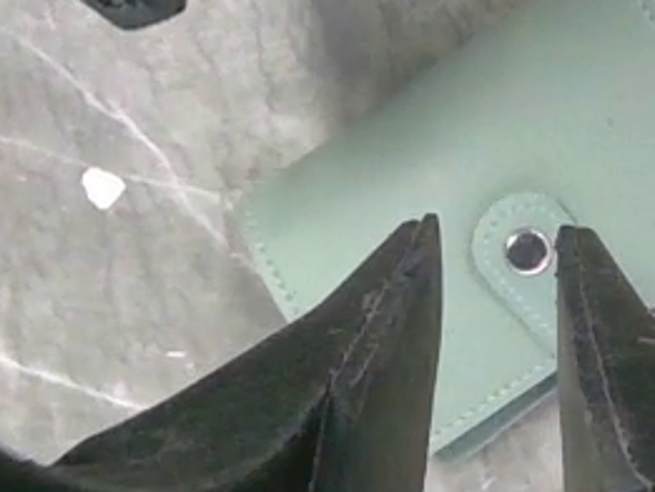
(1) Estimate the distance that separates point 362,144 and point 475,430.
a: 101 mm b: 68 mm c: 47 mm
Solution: b
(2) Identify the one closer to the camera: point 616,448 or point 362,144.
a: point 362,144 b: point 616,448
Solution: b
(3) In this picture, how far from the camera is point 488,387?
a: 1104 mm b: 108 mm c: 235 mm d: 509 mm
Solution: c
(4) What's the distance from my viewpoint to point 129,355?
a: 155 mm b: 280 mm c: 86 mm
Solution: b
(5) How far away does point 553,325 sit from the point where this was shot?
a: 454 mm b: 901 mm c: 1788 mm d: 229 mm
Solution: d
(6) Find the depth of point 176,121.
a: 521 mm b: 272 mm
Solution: b
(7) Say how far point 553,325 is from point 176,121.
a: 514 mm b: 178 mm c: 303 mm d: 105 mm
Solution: d
